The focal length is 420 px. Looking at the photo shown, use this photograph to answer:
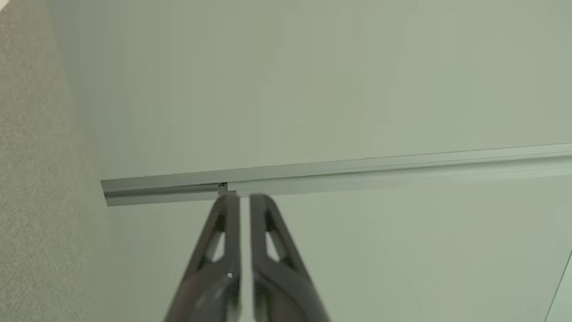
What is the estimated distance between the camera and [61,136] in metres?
0.354

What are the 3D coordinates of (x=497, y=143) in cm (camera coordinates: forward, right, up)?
(82.4, 39.8, 3.2)

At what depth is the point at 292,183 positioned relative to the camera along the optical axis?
80.7 cm

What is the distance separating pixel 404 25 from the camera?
2.273 feet

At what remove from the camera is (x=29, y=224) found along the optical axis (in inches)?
10.66

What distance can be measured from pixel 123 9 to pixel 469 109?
609mm

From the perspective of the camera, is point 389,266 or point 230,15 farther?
point 389,266

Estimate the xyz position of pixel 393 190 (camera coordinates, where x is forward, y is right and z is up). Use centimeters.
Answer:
(84.7, 21.0, -6.0)

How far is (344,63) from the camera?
70.8cm

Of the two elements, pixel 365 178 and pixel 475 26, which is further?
pixel 365 178

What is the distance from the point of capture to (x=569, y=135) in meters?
0.835

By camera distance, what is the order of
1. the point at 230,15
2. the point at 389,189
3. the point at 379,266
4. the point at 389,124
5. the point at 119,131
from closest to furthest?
1. the point at 230,15
2. the point at 119,131
3. the point at 389,124
4. the point at 389,189
5. the point at 379,266

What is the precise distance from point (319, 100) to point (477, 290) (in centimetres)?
62.4

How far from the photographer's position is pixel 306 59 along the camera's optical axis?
0.696 meters

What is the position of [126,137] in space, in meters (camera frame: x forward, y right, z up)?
(0.711, -0.275, 0.041)

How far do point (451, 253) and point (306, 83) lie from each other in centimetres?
51.6

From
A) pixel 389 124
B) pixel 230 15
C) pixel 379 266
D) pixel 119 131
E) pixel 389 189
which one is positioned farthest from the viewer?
pixel 379 266

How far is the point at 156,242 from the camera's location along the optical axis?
82.9 centimetres

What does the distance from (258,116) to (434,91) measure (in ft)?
1.014

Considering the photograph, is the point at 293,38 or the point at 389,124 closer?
the point at 293,38

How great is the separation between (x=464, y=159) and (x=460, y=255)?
0.246 m

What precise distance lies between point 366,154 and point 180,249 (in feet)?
1.357

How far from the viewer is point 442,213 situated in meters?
0.885
